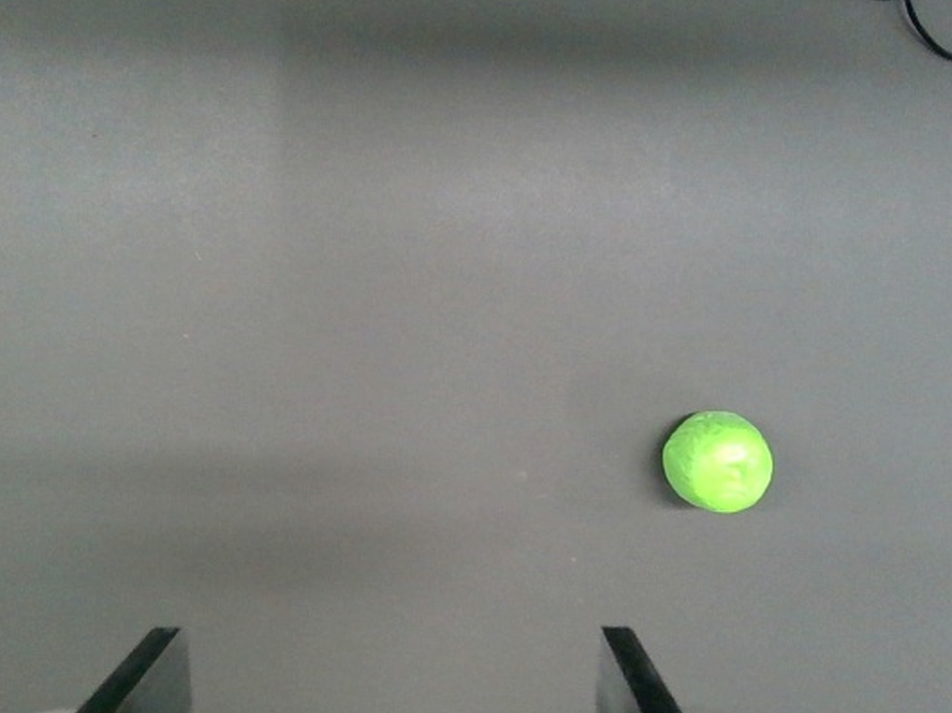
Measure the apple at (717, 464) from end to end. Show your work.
True span ≈ 7.6 cm
Edge pixels: (717, 412), (717, 512)
Apparent span = 512 − 412 = 100 px
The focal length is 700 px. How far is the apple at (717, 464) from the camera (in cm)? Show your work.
Distance = focal length × true span ÷ apparent span = 700 × 7.6 ÷ 100 = 53.2 cm
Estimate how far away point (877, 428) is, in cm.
55.6
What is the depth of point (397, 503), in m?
0.575
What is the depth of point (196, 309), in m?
0.550
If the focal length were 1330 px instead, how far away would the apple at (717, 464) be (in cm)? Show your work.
Distance = focal length × true span ÷ apparent span = 1330 × 7.6 ÷ 100 = 101.1 cm
